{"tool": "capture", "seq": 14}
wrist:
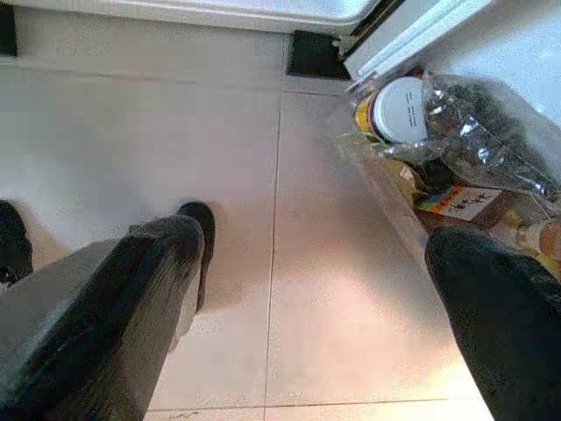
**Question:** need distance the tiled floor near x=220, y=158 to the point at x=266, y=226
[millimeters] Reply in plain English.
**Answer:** The distance from the tiled floor near x=220, y=158 to the point at x=266, y=226 is 143 mm.

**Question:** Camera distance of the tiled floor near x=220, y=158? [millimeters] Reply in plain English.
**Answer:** The camera sees the tiled floor near x=220, y=158 at a depth of 610 mm.

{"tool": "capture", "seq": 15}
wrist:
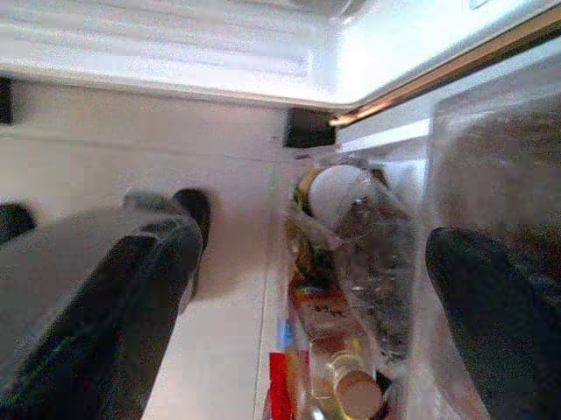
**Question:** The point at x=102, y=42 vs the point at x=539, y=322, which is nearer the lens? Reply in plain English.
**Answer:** Looking at the point at x=102, y=42 and the point at x=539, y=322, what sits nearer the lens is the point at x=539, y=322.

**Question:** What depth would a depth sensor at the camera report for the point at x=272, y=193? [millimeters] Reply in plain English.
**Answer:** Measured from the camera, the point at x=272, y=193 is 628 mm away.

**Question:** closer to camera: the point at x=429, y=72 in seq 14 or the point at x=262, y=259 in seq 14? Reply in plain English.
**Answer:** Out of the point at x=429, y=72 in seq 14 and the point at x=262, y=259 in seq 14, closest to the camera is the point at x=429, y=72 in seq 14.

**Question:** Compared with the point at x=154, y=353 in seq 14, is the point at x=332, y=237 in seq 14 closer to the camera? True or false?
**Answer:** false

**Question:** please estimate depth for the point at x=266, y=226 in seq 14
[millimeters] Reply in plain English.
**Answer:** The point at x=266, y=226 in seq 14 lies at roughly 638 mm from the camera.

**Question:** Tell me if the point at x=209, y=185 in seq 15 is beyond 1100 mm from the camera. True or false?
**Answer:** false

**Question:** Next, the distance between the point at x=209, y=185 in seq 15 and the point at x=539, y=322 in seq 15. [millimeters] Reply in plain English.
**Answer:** The straight-line distance between the point at x=209, y=185 in seq 15 and the point at x=539, y=322 in seq 15 is 570 mm.

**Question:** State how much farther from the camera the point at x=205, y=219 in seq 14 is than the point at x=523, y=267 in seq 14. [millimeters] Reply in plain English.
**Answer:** Along the optical axis, the point at x=205, y=219 in seq 14 is offset behind the point at x=523, y=267 in seq 14 by 535 mm.

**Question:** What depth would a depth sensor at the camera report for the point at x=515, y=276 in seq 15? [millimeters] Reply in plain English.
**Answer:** The estimated depth of the point at x=515, y=276 in seq 15 from the camera is 70 mm.

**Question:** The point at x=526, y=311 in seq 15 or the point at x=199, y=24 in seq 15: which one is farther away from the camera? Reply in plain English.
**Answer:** Between the point at x=526, y=311 in seq 15 and the point at x=199, y=24 in seq 15, the more distant from the lens is the point at x=199, y=24 in seq 15.

